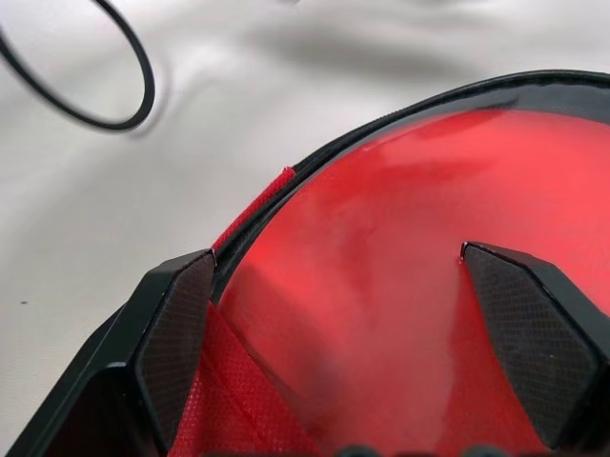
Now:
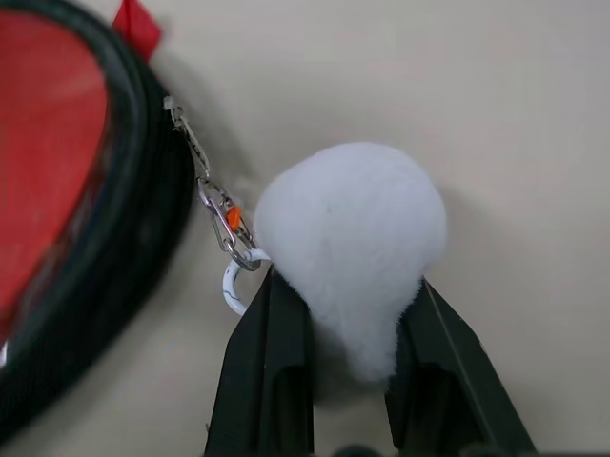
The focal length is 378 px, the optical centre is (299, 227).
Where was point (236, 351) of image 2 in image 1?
on the gripper
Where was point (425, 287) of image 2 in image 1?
on the gripper
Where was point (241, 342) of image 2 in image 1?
on the gripper
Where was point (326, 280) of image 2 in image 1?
out of view
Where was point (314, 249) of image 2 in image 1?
out of view
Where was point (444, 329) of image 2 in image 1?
on the gripper
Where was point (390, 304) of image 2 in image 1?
out of view
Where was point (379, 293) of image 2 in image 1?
out of view
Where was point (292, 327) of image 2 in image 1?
on the gripper
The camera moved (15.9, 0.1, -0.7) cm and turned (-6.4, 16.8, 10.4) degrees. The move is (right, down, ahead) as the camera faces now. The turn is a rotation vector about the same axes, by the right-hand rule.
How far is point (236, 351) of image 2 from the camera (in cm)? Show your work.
In image 1: it moves with the camera, so can't triangulate
Estimated depth ≈ 6.1 cm
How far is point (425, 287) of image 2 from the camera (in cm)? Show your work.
In image 1: it moves with the camera, so can't triangulate
Estimated depth ≈ 7.0 cm
